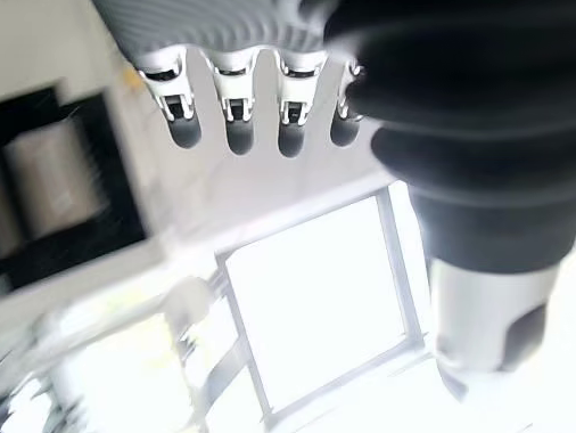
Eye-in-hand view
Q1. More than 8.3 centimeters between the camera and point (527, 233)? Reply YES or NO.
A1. YES

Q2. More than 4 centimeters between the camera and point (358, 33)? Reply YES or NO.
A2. YES

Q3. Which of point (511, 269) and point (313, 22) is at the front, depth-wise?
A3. point (313, 22)

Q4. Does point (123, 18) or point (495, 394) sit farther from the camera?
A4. point (495, 394)

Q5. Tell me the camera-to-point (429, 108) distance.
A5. 7.3 centimeters

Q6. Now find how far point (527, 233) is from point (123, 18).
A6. 17.0 centimeters

